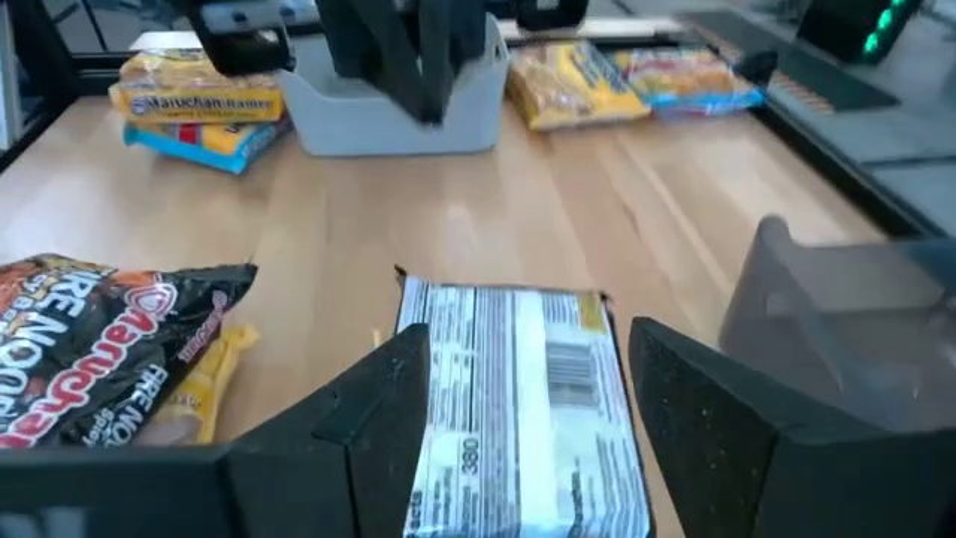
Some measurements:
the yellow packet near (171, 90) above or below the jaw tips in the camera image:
above
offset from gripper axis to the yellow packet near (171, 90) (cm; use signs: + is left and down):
[25, -5]
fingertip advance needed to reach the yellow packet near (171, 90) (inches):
12
